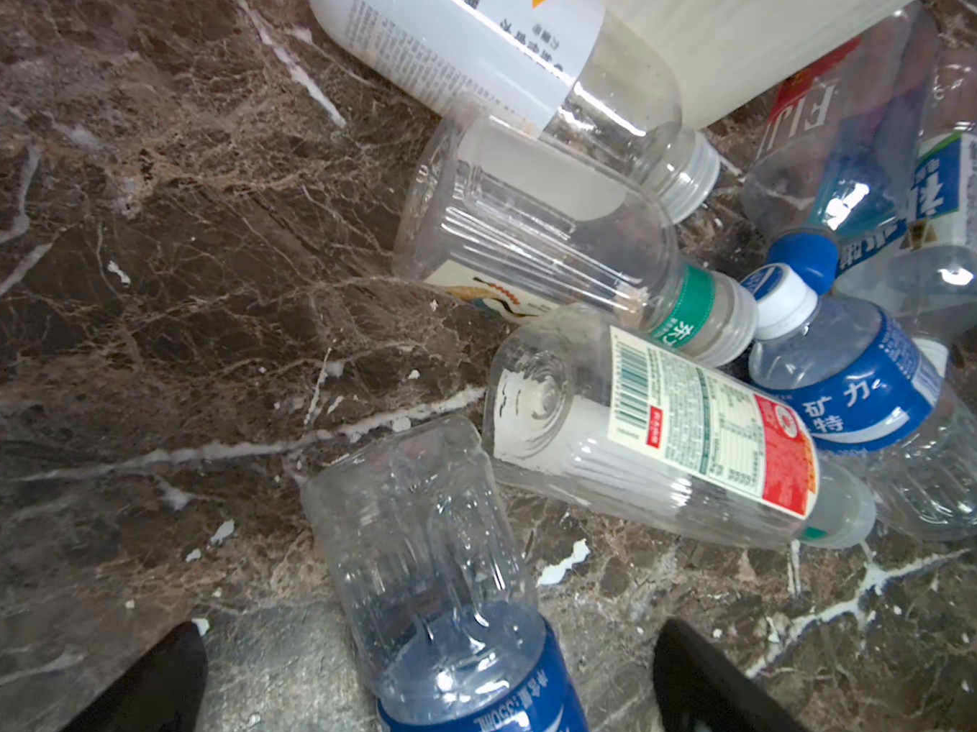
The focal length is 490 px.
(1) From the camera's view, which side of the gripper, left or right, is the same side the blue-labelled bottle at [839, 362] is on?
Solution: right
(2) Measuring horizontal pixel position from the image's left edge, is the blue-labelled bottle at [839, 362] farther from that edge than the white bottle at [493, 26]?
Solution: yes
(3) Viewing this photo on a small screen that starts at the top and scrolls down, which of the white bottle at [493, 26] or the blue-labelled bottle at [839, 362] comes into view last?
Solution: the blue-labelled bottle
